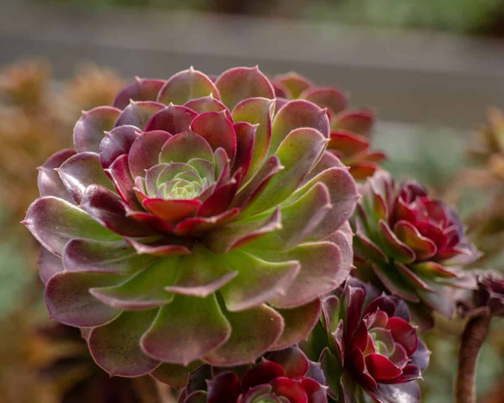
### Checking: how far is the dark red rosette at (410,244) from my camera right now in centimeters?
41.7 centimeters.

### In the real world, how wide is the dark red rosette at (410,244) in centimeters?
7.9 centimeters.

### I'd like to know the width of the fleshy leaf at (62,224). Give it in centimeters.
2.3 centimeters.

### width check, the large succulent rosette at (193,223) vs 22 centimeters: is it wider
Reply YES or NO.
NO.

